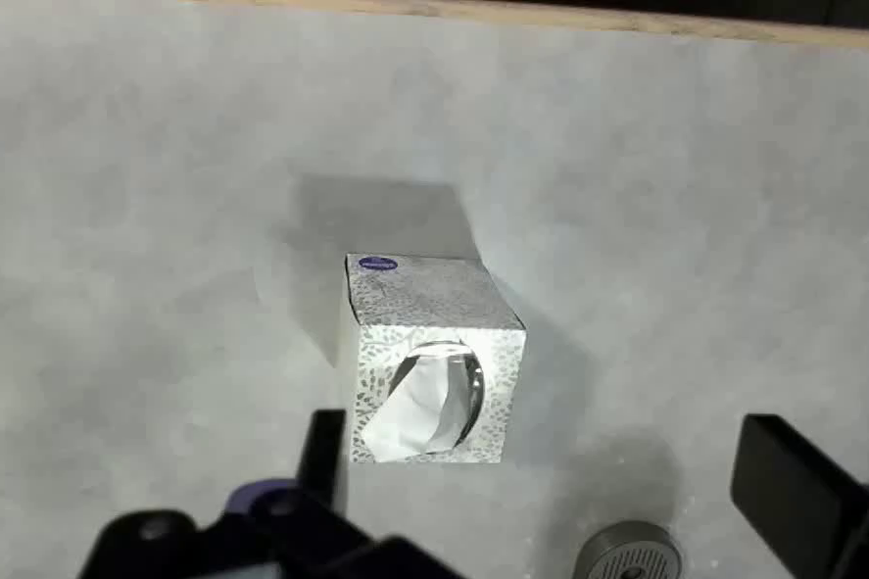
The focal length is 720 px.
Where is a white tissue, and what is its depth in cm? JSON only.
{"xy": [414, 427], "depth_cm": 46.6}
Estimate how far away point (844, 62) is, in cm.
56.0
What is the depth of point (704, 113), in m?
0.563
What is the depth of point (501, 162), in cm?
55.7
